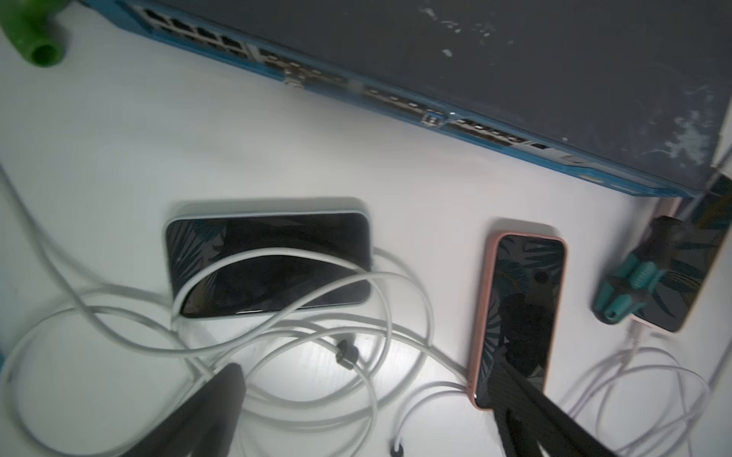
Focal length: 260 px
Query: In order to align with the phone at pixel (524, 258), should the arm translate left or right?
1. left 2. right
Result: 2. right
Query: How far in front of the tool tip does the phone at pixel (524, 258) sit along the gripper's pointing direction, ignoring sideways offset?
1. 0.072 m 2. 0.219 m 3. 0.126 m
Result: 3. 0.126 m
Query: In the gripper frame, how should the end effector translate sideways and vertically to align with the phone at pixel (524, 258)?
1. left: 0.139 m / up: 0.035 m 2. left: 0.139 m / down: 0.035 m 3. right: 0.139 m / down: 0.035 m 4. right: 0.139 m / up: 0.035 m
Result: 3. right: 0.139 m / down: 0.035 m
